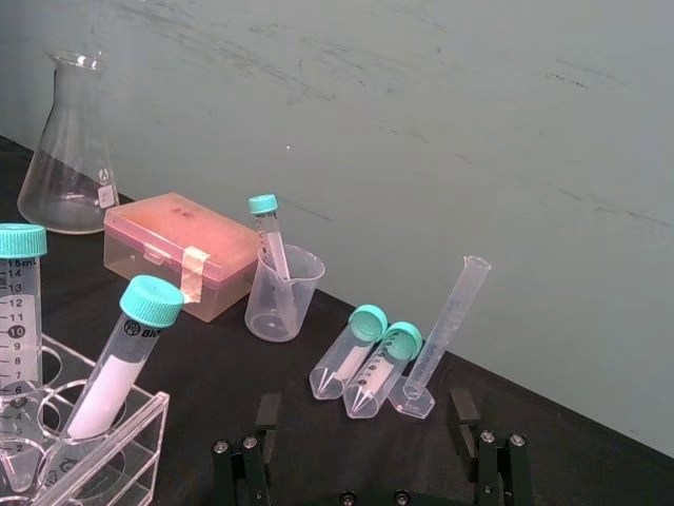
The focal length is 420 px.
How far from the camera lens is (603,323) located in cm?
59.1

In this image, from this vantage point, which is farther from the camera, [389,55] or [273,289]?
[389,55]

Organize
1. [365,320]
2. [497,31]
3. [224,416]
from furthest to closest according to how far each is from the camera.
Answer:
[497,31] > [365,320] > [224,416]

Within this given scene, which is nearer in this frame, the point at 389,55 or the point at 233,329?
the point at 233,329

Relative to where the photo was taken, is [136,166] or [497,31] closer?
[497,31]

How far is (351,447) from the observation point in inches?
11.04

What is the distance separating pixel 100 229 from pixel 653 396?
755 millimetres

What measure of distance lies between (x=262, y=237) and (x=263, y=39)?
17.22 inches

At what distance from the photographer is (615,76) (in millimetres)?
496

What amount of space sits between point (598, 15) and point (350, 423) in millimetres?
535

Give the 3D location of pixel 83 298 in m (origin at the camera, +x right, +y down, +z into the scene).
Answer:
(-0.200, 0.031, 0.320)

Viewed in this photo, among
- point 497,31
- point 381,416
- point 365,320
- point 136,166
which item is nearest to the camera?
point 381,416

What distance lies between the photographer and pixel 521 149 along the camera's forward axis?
1.826 ft

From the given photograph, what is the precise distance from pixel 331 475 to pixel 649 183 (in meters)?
0.53

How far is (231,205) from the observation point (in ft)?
2.46

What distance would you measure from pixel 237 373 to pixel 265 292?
0.07m

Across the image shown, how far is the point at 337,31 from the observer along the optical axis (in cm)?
59.1

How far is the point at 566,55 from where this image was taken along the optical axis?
50.7 cm

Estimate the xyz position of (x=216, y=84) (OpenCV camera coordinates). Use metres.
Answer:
(-0.206, -0.289, 0.682)

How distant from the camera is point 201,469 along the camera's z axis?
9.19 inches

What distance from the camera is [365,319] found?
1.251 feet

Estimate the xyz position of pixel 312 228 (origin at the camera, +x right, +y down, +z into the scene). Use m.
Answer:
(-0.049, -0.053, 0.707)

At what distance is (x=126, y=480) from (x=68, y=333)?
13.9 cm
